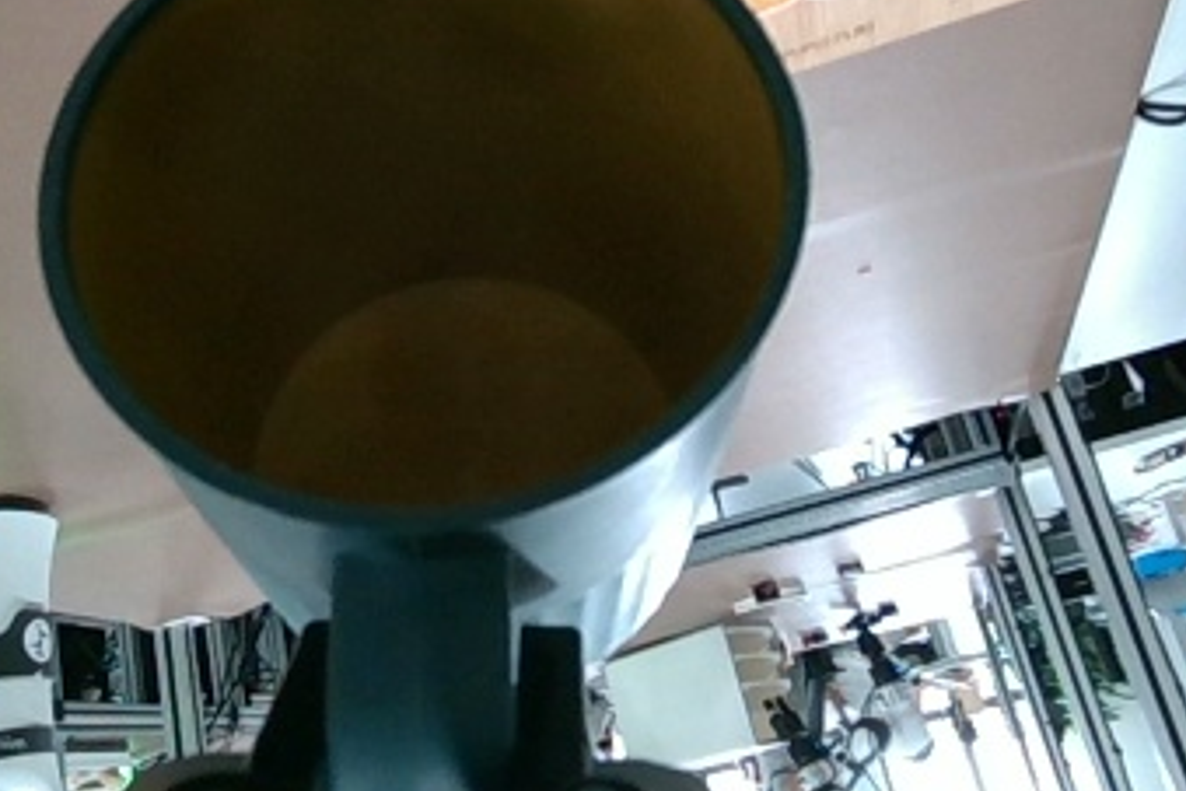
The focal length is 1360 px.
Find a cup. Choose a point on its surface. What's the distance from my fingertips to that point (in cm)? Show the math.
Where the fingertips would meet: pixel (436, 752), depth: about 16.4 cm
Cup: pixel (421, 243), depth: about 20.9 cm
Forward = object depth - fingertip depth = 20.9 - 16.4 = 4.5 cm
Right of the fingertips: about -0.5 cm
Down from the fingertips: about -6.2 cm
Straight-line distance = sqrt(forward^2 + right^2 + down^2) = sqrt(4.5^2 + (-0.5)^2 + (-6.2)^2) = 7.7 cm
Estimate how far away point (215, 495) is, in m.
0.124
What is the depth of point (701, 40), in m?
0.155
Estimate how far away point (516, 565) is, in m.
0.135
